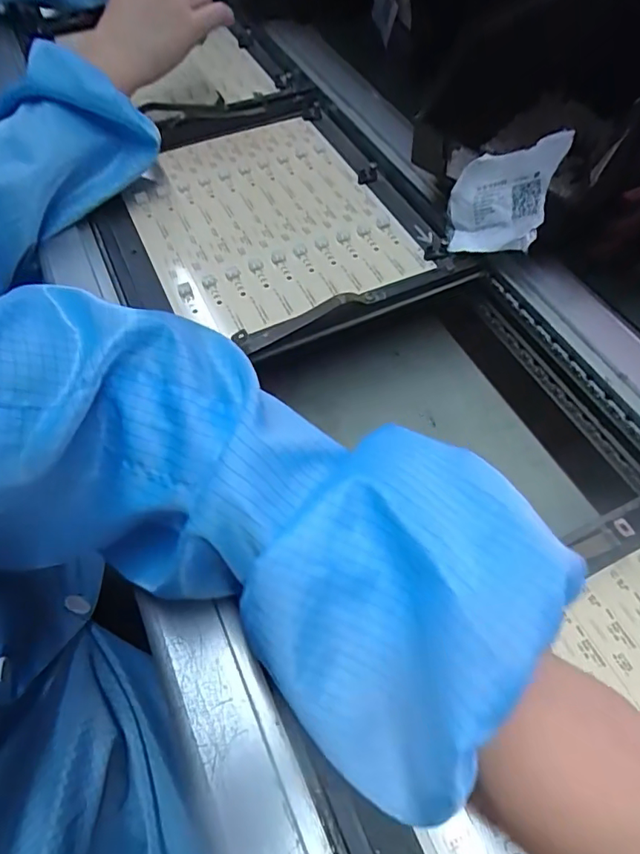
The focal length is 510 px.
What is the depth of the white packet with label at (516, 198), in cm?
38.9
